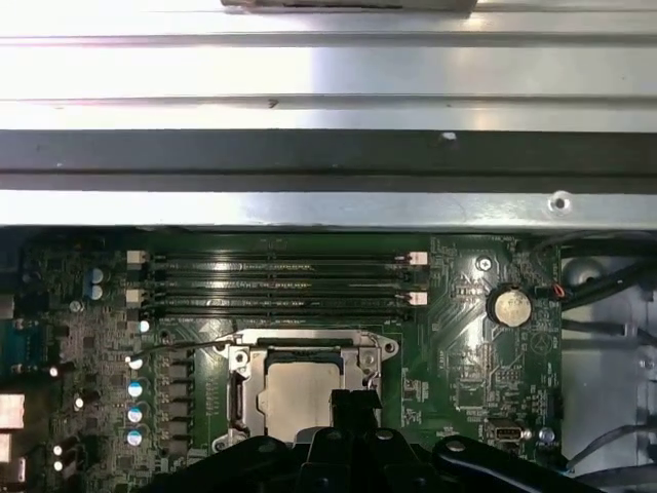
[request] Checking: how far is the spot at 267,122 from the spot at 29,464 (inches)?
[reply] 9.2
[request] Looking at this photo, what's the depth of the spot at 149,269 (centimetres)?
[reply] 21.9
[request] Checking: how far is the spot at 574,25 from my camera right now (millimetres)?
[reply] 252
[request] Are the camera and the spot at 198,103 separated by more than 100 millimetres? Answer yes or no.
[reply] yes
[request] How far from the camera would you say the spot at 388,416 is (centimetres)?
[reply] 22.7
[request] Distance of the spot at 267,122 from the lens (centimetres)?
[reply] 25.8
